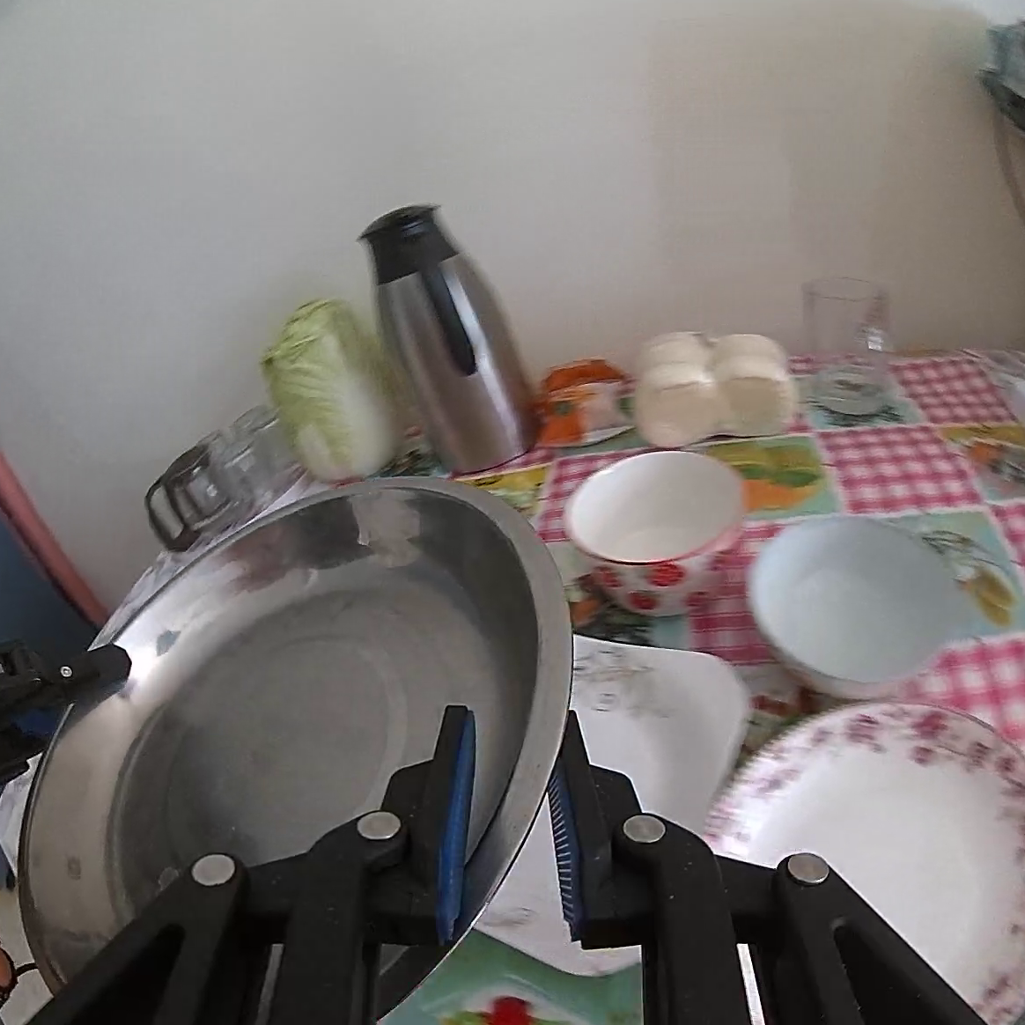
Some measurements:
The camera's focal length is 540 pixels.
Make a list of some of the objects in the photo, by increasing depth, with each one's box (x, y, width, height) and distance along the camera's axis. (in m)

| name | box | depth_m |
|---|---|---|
| white plate | [476, 636, 274, 339] | 0.259 |
| red and white bowl | [564, 451, 182, 165] | 0.354 |
| clear glass cup | [803, 277, 86, 140] | 0.357 |
| stainless steel thermos | [361, 206, 175, 268] | 0.413 |
| clear glass cup | [214, 406, 88, 105] | 0.638 |

